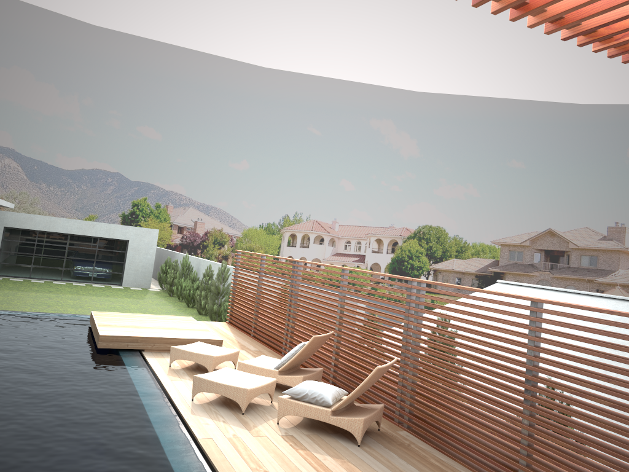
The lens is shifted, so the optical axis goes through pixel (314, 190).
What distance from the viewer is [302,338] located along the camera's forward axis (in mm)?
9164

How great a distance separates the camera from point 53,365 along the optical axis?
7.31 m

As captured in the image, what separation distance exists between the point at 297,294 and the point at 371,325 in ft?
8.35

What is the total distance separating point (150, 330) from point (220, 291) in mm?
7527

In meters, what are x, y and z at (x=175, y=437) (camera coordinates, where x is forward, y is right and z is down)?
(5.25, -1.34, 2.38)

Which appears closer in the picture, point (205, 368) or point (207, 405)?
point (207, 405)

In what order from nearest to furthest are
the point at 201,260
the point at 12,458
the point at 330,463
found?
the point at 12,458
the point at 330,463
the point at 201,260

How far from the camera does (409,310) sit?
21.7ft

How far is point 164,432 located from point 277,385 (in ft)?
8.24

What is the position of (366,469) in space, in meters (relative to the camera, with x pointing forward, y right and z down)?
(5.00, 0.48, 2.57)

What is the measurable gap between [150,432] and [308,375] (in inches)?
98.5

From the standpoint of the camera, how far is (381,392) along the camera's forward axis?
22.3ft

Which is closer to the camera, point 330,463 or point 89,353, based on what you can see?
point 330,463

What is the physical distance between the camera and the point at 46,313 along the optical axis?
11.3m

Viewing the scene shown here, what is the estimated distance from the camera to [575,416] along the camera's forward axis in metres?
4.35

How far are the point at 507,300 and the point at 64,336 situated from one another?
1140cm

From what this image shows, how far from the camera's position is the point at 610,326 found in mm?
11986

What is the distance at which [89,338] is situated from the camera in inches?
367

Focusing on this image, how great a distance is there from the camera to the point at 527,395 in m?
4.82

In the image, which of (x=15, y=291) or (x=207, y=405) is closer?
(x=207, y=405)

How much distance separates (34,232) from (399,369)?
70.9 ft

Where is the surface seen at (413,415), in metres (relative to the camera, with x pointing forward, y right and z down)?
(6.25, 1.14, 2.59)

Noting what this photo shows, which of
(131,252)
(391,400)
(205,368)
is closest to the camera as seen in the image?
(391,400)
